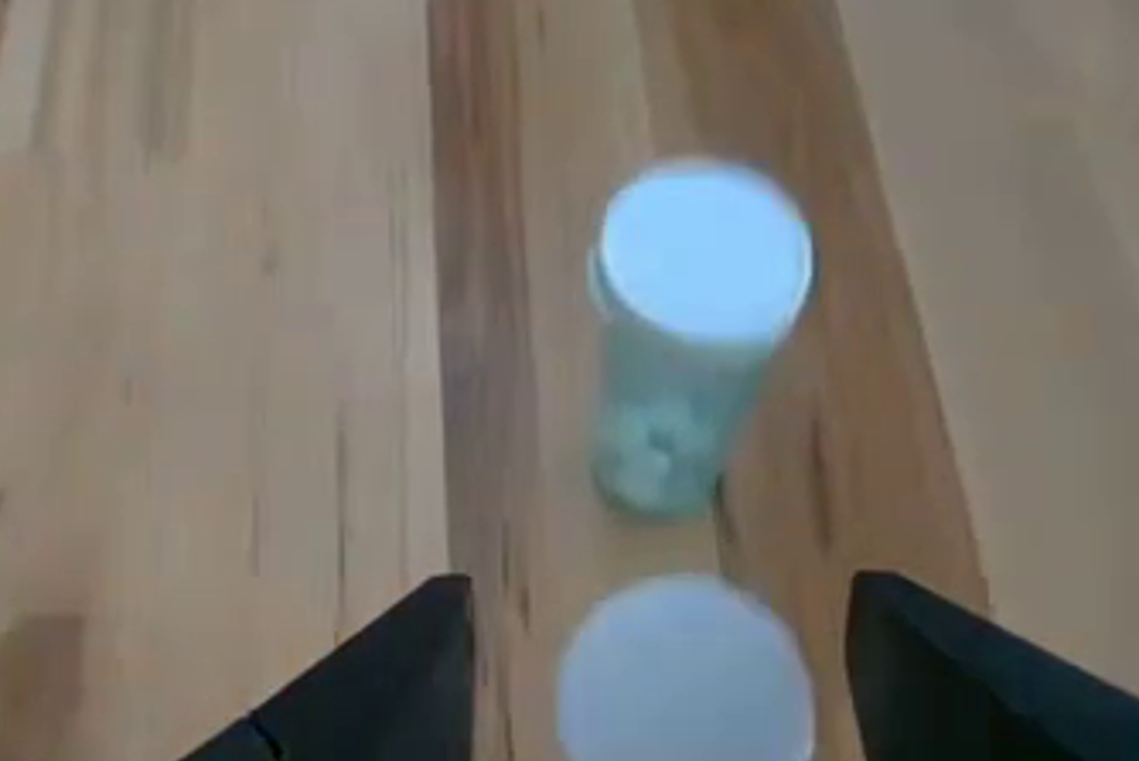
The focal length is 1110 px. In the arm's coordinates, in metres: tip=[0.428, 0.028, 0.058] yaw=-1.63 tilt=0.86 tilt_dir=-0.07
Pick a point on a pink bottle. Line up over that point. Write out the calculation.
Pink bottle: pixel (683, 714)
Where the gripper would land: (675, 633)
Error right in the image ≈ 0.001 m
Error up in the image ≈ -0.009 m
Image right, in the arm's axes = (cos(yaw), sin(yaw)) = (cos(-1.63), sin(-1.63)) = (-0.059, -0.998)
Image up, in the arm's axes = (-sin(yaw), cos(yaw)) = (0.998, -0.059)
Move = error right × image right + error up × image up = 0.001 × (-0.059, -0.998) + (-0.009) × (0.998, -0.059) = (-0.009, 0.000) m
New position = tip + move = (0.428, 0.028) + (-0.009, 0.000) = (0.419, 0.028) m
Length of the move = √((-0.009)² + 0.000²) = 0.009 m
Lined up to begin with (within 0.02 m)? 0.009 < 0.02, so yes
